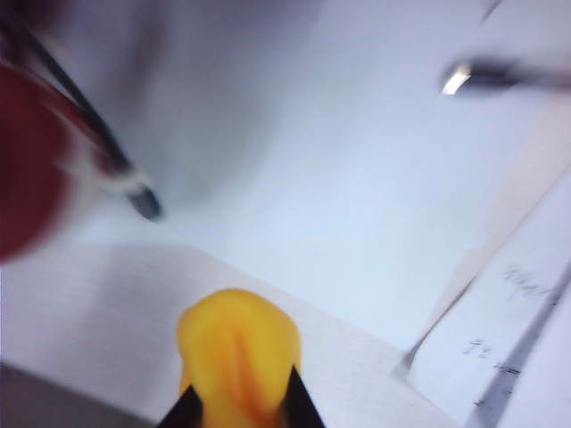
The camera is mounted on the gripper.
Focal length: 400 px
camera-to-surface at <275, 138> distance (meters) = 0.185
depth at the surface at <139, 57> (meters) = 0.179
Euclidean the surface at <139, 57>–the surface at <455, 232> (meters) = 0.164
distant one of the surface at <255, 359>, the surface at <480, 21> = surface at <480, 21>
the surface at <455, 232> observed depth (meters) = 0.193
